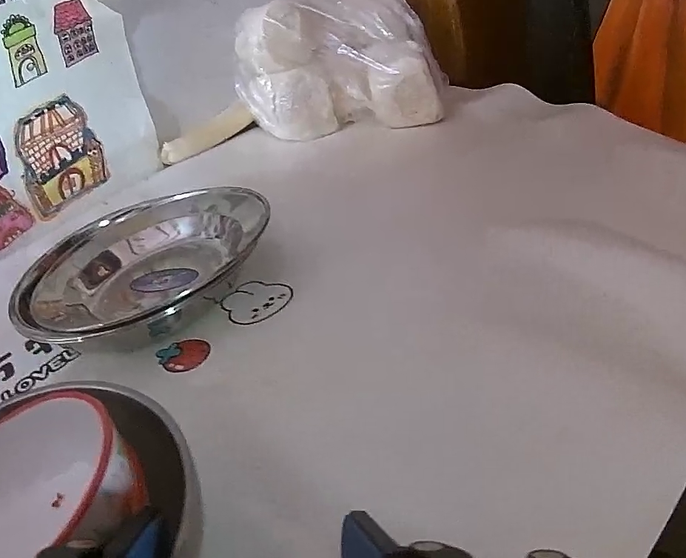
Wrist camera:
In this picture, how far from the camera is the white bowls at 24,467? A rough figure will do. -> About 15 centimetres
In this picture, how far from the camera is the spot at 488,30? A rough figure will do. -> About 65 centimetres
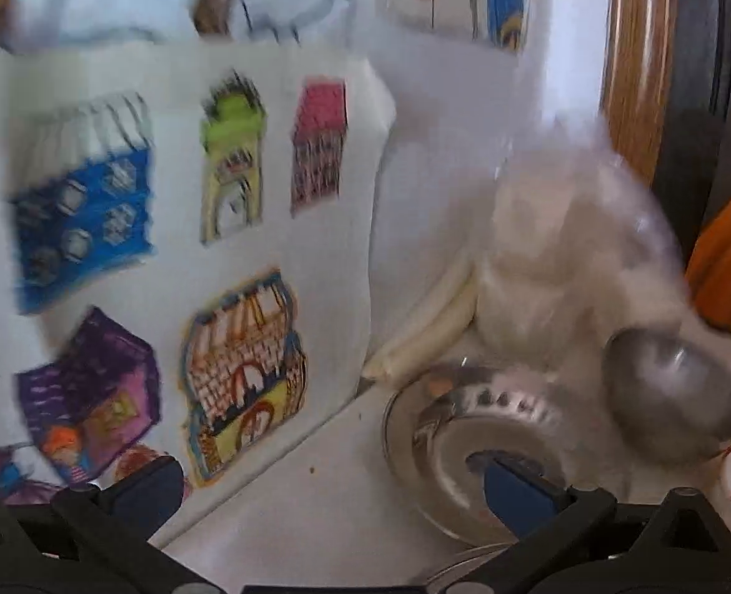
In this picture, how far from the camera is the wall at 204,230? A rough figure will do. -> About 18 centimetres
In this picture, how far from the camera is the small steel plate at 479,430? A rough figure will do. -> About 29 centimetres
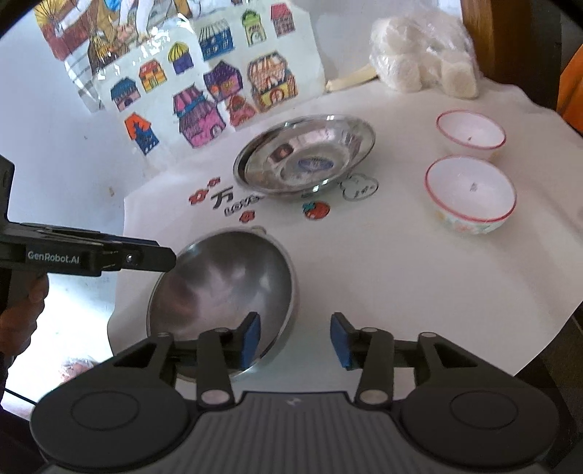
In this picture, how far from the camera is the white table cover at 400,273? A rough figure will do. -> About 21 centimetres
In this picture, how far from the camera is the steel bowl at 226,292? A rough figure will do. -> About 19 centimetres
